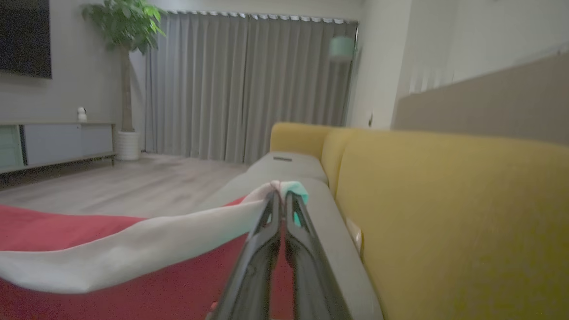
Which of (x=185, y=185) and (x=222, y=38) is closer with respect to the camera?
(x=185, y=185)

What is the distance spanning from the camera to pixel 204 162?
139.67 inches

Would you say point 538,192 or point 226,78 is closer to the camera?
point 538,192

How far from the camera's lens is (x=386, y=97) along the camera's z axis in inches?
70.78

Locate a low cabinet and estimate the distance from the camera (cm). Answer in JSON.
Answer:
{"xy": [41, 144], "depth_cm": 190.5}

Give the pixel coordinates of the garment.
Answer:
[113, 256]

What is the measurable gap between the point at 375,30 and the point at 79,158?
3.157 m

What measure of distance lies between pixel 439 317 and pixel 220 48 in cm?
391.1

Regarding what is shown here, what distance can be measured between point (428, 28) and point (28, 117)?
3.289m

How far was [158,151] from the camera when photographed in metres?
3.877

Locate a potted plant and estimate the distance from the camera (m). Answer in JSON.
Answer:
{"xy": [123, 32], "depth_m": 2.833}

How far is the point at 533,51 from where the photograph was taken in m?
0.922

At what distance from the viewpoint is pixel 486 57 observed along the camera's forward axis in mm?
1189

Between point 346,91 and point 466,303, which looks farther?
point 346,91

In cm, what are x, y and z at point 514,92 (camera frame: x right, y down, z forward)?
(63.2, -18.8, 66.2)

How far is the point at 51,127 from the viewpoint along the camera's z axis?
78.03 inches

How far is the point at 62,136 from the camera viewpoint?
6.884ft

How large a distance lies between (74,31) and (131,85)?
3.095ft

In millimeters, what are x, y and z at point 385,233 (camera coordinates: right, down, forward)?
(248, 180, 580)

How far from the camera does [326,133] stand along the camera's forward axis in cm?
268.7
